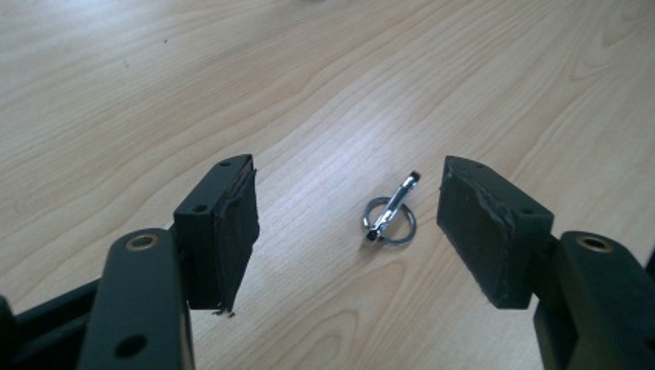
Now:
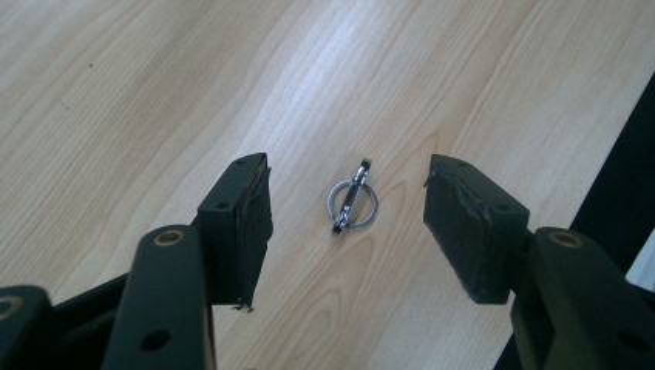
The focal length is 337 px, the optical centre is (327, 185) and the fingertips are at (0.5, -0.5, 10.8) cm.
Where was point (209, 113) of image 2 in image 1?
[261, 104]
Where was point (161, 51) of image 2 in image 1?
[234, 47]
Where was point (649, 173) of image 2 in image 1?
out of view
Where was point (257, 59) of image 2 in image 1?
[319, 76]
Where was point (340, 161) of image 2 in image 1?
[383, 177]
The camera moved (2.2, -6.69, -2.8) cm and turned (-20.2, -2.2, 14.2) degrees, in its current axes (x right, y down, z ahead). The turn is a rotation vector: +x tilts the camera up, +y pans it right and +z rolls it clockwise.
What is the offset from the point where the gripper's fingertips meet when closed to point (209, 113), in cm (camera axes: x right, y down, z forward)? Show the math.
In image 1: (261, 104)
Lens distortion: small
Without the rotation = (261, 104) rotated by (20.2, 2.2, -14.2) degrees = (229, -15)
Shift in y = -15 − 113 = -128 px
Pixels from centre = -15 − 185 = -200 px
Depth = (focal length × move down − pixels from centre × move ahead) / shift = (337 × (-6.69) − (-200) × (-2.8)) / (-128) = (-2254.53 − 560) / (-128) = -2814.53 / (-128) = 22.0 cm
Right of the camera = (x − centre x) × depth / focal length = (209 − 327) × 22.0 / 337 = -7.7 cm
Down from the camera = (y − centre y) × depth / focal length = (113 − 185) × 22.0 / 337 = -4.7 cm
Offset = (right, down, depth) − fingertips = (-7.7, -4.7, 22.0) − (0.5, -0.5, 10.8) = (-8.2, -4.2, 11.2) cm
Is that point where the fingertips would close? no
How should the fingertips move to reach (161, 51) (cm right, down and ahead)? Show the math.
In image 1: (234, 47)
Lens distortion: small
Without the rotation = (234, 47) rotated by (20.2, 2.2, -14.2) degrees = (174, -83)
Shift in y = -83 − 51 = -134 px
Pixels from centre = -83 − 185 = -268 px
Depth = (focal length × move down − pixels from centre × move ahead) / shift = (337 × (-6.69) − (-268) × (-2.8)) / (-134) = (-2254.53 − 750.4) / (-134) = -3004.93 / (-134) = 22.4 cm
Right of the camera ≈ -11.2 cm
Down from the camera ≈ -9.0 cm
Offset = (right, down, depth) − fingertips = (-11.2, -9.0, 22.4) − (0.5, -0.5, 10.8) = (-11.7, -8.5, 11.6) cm
Is that point where the fingertips would close? no
